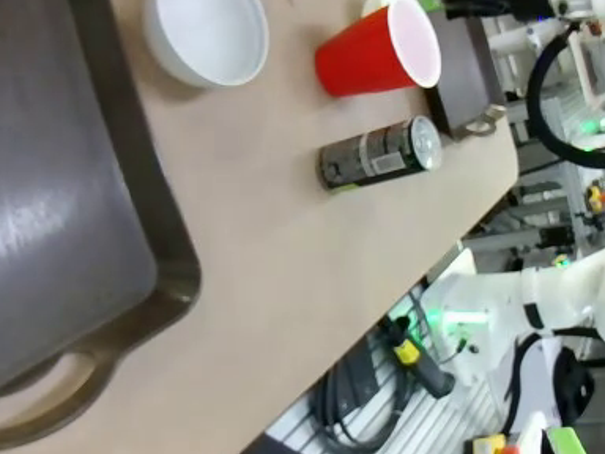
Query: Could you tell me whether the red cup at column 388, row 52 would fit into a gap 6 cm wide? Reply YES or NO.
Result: NO
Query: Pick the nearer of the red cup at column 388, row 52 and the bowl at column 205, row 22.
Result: the bowl
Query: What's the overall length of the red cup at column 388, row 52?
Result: 13 cm
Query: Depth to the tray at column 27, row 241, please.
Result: 31 cm
